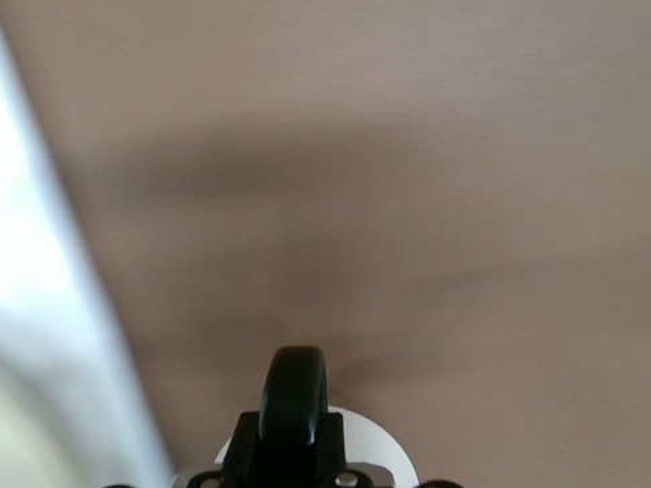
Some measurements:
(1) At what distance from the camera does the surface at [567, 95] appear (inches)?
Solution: about 8.0 inches
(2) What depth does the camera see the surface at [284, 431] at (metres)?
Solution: about 0.133 metres
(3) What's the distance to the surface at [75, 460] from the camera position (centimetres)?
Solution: about 24.6 centimetres
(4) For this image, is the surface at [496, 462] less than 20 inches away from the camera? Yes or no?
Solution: yes
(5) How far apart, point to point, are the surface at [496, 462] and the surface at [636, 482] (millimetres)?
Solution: about 69 millimetres
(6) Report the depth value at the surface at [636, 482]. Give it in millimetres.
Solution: about 246 millimetres
